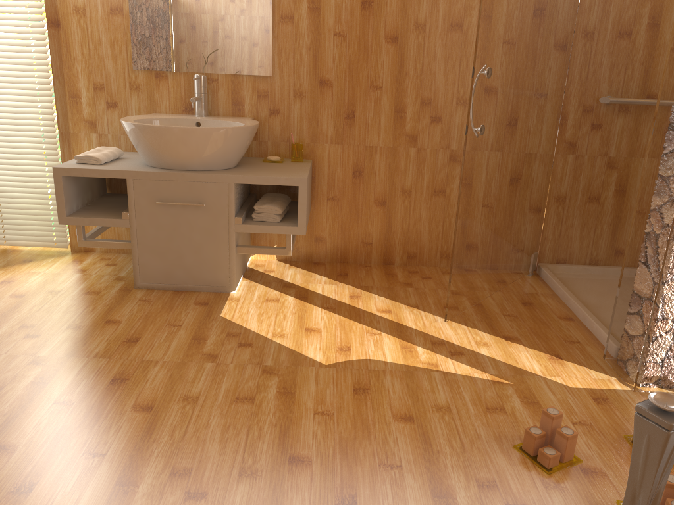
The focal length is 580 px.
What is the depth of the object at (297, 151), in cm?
299.9
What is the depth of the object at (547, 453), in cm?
170.7
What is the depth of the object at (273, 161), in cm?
298.4
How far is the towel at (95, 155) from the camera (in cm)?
278.7
